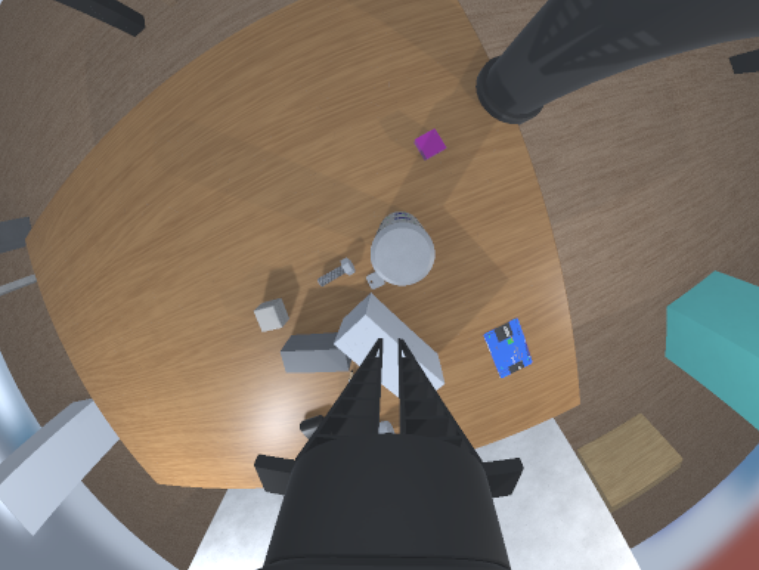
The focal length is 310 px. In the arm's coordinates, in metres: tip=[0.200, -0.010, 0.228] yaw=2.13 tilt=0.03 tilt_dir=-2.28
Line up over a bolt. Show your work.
Bolt: pixel (337, 272)
Spot straight below the gripper: (393, 261)
Offset right in the picture ≈ -0.068 m
Offset up in the picture ≈ -0.013 m
Picture right, in the arm's axes = (cos(yaw), sin(yaw)) = (cos(2.13), sin(2.13)) = (-0.531, 0.848)
Picture up, in the arm's axes = (-sin(yaw), cos(yaw)) = (-0.848, -0.531)
Move = offset right × picture right + offset up × picture up = -0.068 × (-0.531, 0.848) + (-0.013) × (-0.848, -0.531) = (0.047, -0.051) m
Goal = tip + move = (0.200, -0.010) + (0.047, -0.051) = (0.247, -0.061) m
Distance to move = √(0.047² + (-0.051)²) = 0.069 m
Already lined up (within 0.02 m)? 0.069 ≥ 0.02, so no
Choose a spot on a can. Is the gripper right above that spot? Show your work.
Can: pixel (402, 250)
Spot straight below the gripper: (393, 261)
Offset right in the picture ≈ 0.008 m
Offset up in the picture ≈ 0.040 m
Picture right, in the arm's axes = (cos(yaw), sin(yaw)) = (cos(2.13), sin(2.13)) = (-0.531, 0.848)
Picture up, in the arm's axes = (-sin(yaw), cos(yaw)) = (-0.848, -0.531)
Move = offset right × picture right + offset up × picture up = 0.008 × (-0.531, 0.848) + 0.040 × (-0.848, -0.531) = (-0.038, -0.014) m
Goal = tip + move = (0.200, -0.010) + (-0.038, -0.014) = (0.162, -0.024) m
Distance to move = √((-0.038)² + (-0.014)²) = 0.040 m
Lined up (within 0.02 m)? 0.040 ≥ 0.02, so no
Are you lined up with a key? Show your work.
Key: pixel (375, 281)
Spot straight below the gripper: (393, 261)
Offset right in the picture ≈ -0.021 m
Offset up in the picture ≈ -0.027 m
Picture right, in the arm's axes = (cos(yaw), sin(yaw)) = (cos(2.13), sin(2.13)) = (-0.531, 0.848)
Picture up, in the arm's axes = (-sin(yaw), cos(yaw)) = (-0.848, -0.531)
Move = offset right × picture right + offset up × picture up = -0.021 × (-0.531, 0.848) + (-0.027) × (-0.848, -0.531) = (0.034, -0.003) m
Goal = tip + move = (0.200, -0.010) + (0.034, -0.003) = (0.234, -0.013) m
Distance to move = √(0.034² + (-0.003)²) = 0.034 m
Lined up (within 0.02 m)? 0.034 ≥ 0.02, so no
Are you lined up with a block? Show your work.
Block: pixel (390, 330)
Spot straight below the gripper: (393, 261)
Offset right in the picture ≈ -0.001 m
Offset up in the picture ≈ -0.068 m
Picture right, in the arm's axes = (cos(yaw), sin(yaw)) = (cos(2.13), sin(2.13)) = (-0.531, 0.848)
Picture up, in the arm's axes = (-sin(yaw), cos(yaw)) = (-0.848, -0.531)
Move = offset right × picture right + offset up × picture up = -0.001 × (-0.531, 0.848) + (-0.068) × (-0.848, -0.531) = (0.058, 0.035) m
Goal = tip + move = (0.200, -0.010) + (0.058, 0.035) = (0.258, 0.025) m
Distance to move = √(0.058² + 0.035²) = 0.068 m
Lined up (within 0.02 m)? 0.068 ≥ 0.02, so no
